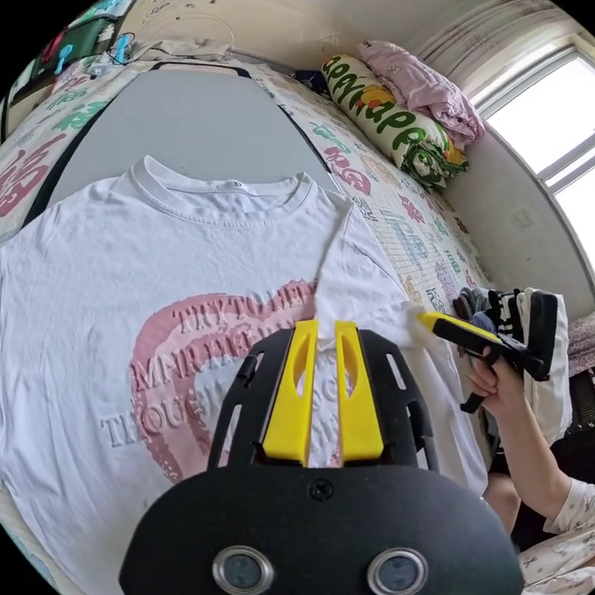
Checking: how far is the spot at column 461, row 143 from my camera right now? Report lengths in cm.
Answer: 116.6 cm
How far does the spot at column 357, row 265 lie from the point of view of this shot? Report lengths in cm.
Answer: 43.8 cm
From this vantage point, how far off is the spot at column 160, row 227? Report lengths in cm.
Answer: 29.1 cm
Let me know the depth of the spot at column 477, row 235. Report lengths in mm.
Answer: 1392 mm
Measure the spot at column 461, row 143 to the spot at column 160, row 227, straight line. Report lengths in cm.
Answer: 203.3 cm
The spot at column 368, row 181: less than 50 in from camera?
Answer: Yes
